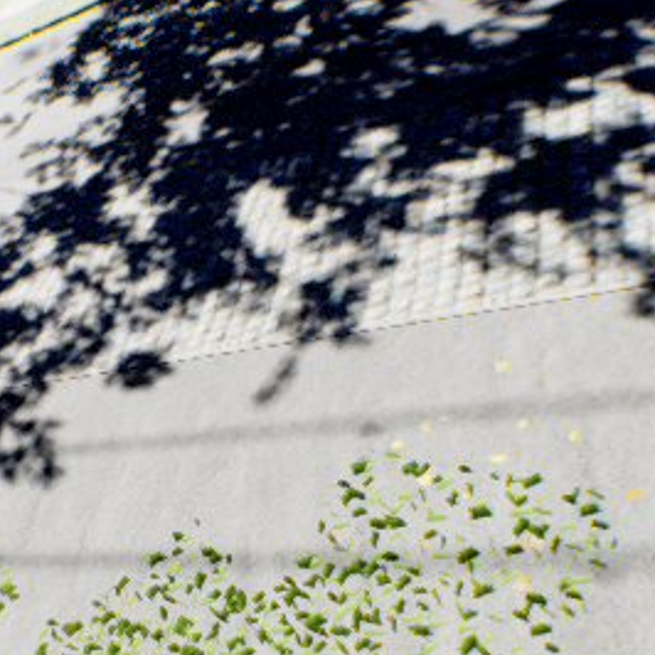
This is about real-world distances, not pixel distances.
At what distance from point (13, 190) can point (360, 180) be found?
6.06 meters

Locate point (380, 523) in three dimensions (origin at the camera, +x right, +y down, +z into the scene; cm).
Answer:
(31, 118, 467)

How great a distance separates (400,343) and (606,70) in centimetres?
350

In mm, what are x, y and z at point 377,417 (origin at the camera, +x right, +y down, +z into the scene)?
(323, 641, 5474)

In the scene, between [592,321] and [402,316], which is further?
[402,316]

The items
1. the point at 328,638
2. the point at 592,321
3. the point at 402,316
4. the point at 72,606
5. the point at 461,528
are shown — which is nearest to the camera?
the point at 328,638

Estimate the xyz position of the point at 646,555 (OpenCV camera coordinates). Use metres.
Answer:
(1.57, 1.17, 4.10)

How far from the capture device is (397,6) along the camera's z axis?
36.4ft

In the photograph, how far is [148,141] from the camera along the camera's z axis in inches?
431

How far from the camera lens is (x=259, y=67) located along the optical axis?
11408mm

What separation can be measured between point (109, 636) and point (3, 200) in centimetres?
839

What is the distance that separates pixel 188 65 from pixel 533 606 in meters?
10.6

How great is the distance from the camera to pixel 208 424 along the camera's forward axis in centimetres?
600

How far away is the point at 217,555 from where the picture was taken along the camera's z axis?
486 centimetres

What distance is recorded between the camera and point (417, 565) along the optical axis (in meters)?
4.42

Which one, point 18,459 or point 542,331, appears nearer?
point 542,331

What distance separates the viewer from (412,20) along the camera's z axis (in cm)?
1055

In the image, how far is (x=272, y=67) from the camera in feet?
36.8

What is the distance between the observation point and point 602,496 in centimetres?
437

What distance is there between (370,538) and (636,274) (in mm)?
2553

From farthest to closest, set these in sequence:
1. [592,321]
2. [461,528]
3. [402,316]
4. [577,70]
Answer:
[577,70] > [402,316] > [592,321] > [461,528]

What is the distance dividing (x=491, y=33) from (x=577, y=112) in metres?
2.30

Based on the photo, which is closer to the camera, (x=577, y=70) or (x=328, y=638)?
(x=328, y=638)
